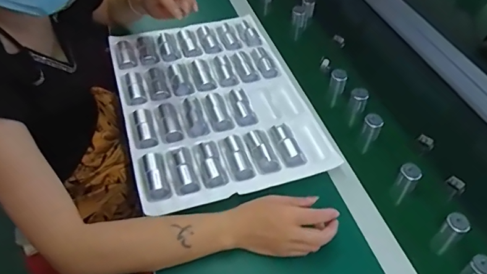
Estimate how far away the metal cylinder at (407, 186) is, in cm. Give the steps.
Edges: (416, 165), (393, 201)
Actual size ≈ 6.9 cm
Size in the image = sqrt((416 - 393)^2 + (201 - 165)^2) = 43 px
Focal length ≈ 420 px
Depth = focal length * actual size / size in the image = 420 * 6.9 / 43 = 67.4 cm
